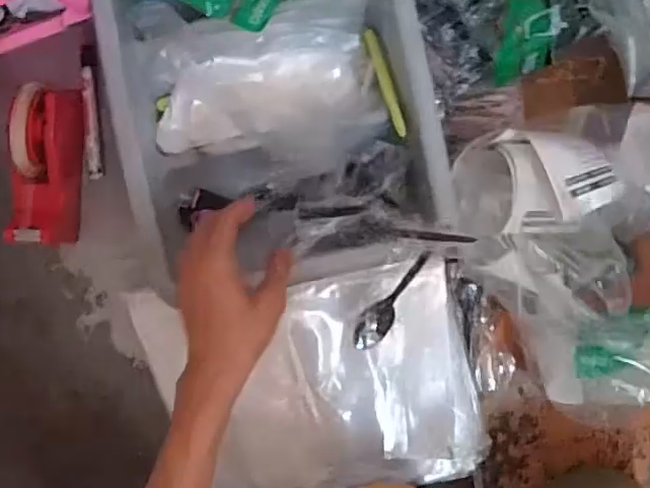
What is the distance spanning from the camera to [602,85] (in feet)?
2.171

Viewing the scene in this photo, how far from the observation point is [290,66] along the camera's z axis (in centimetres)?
61.8

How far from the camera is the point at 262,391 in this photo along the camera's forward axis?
64.0cm

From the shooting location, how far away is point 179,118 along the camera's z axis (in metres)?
0.607

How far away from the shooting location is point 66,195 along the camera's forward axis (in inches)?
23.83

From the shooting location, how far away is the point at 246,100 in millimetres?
566

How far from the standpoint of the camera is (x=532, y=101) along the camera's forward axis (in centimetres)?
64.6

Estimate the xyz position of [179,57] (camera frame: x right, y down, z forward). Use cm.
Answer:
(-14.4, -18.4, 58.5)

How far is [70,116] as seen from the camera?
0.602 metres

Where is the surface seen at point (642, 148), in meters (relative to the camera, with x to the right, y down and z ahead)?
(0.315, -0.102, 0.566)

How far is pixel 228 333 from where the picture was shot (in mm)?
446

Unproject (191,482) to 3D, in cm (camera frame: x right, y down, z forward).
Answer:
(-9.6, 16.6, 41.1)
